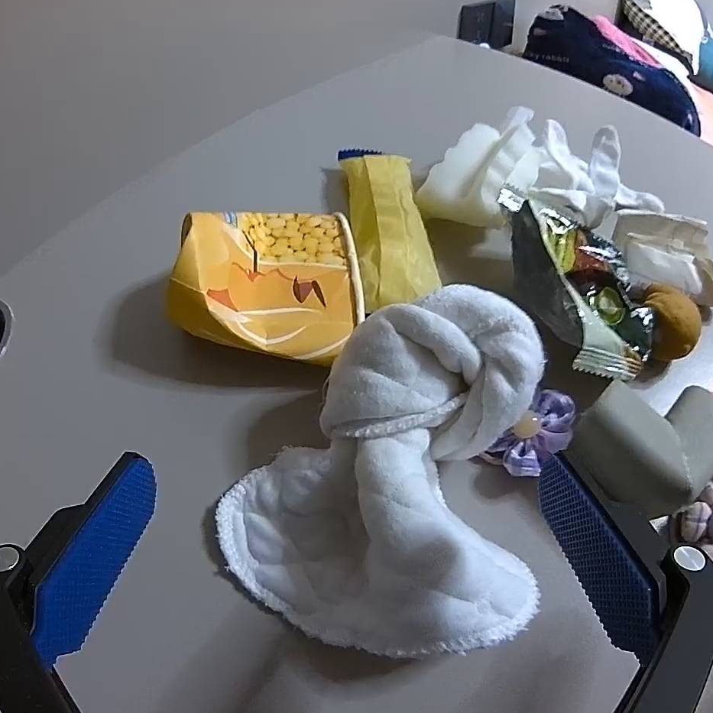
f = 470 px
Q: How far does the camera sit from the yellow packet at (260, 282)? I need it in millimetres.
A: 204
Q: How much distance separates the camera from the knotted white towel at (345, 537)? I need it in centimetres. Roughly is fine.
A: 15
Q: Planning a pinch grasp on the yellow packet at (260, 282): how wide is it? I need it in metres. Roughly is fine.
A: 0.08
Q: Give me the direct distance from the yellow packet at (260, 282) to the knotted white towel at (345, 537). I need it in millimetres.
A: 113
